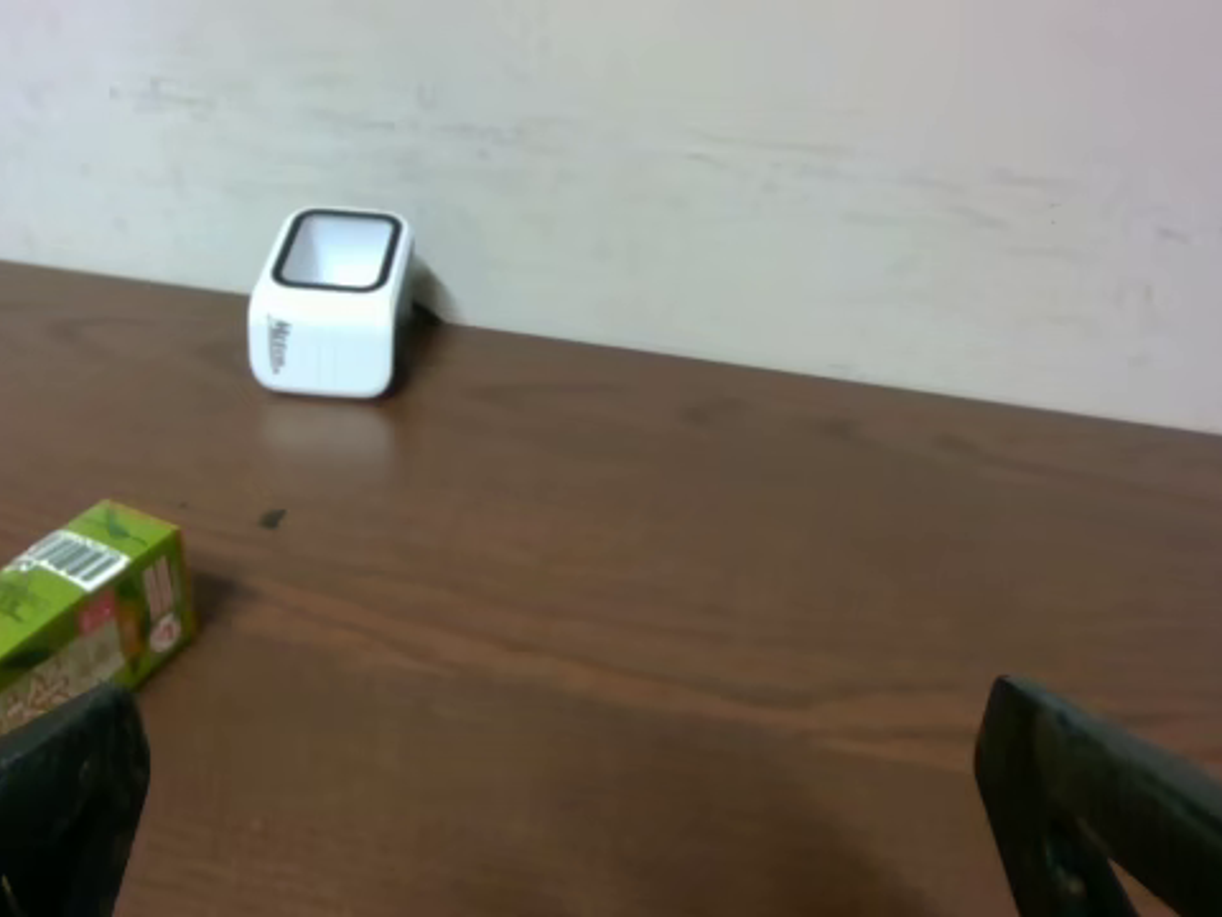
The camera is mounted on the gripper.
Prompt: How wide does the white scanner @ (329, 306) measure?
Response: Around 9cm, I'd say.

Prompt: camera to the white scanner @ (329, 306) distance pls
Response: 48cm or so.

